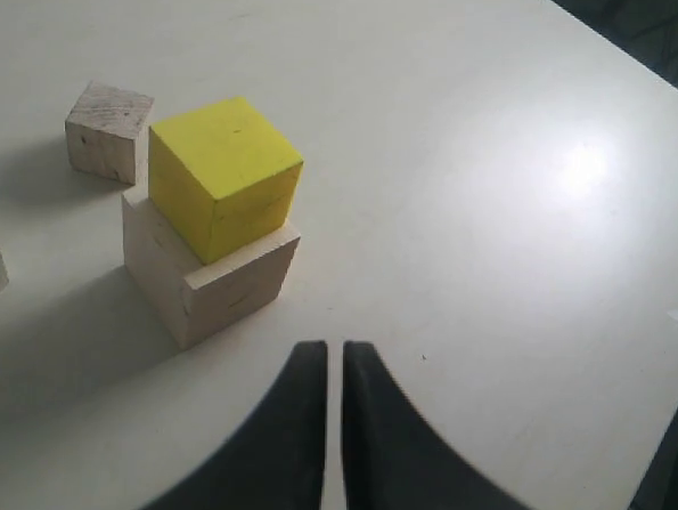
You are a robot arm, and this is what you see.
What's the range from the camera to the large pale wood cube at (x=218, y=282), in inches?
12.8 in
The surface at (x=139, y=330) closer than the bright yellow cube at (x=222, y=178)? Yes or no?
No
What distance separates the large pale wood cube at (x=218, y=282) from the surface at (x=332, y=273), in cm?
13.6 cm
